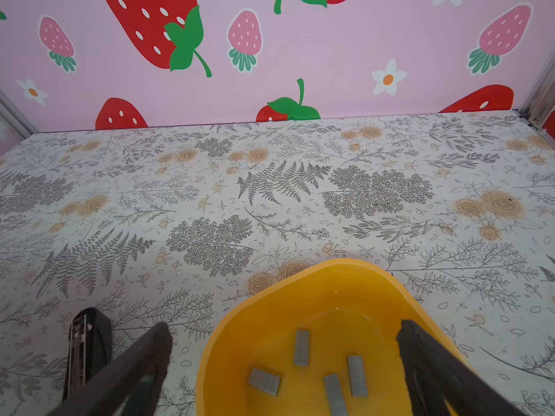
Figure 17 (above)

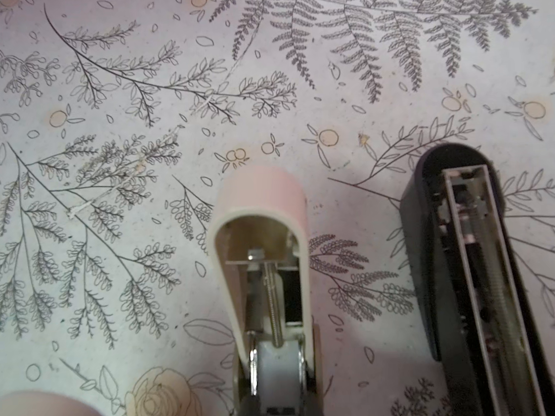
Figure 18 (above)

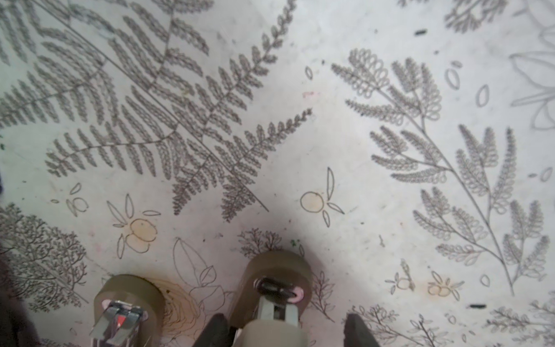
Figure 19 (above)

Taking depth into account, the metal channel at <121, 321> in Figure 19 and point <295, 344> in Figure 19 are 3.1 inches apart.
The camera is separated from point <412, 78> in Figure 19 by 3.0 inches.
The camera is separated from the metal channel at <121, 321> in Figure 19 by 4.7 inches.
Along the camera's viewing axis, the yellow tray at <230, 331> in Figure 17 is 7.3 inches out.
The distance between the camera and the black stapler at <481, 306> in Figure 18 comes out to 3.7 inches.
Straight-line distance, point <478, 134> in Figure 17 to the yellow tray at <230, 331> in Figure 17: 18.7 inches.
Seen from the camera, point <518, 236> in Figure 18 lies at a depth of 5.0 inches.
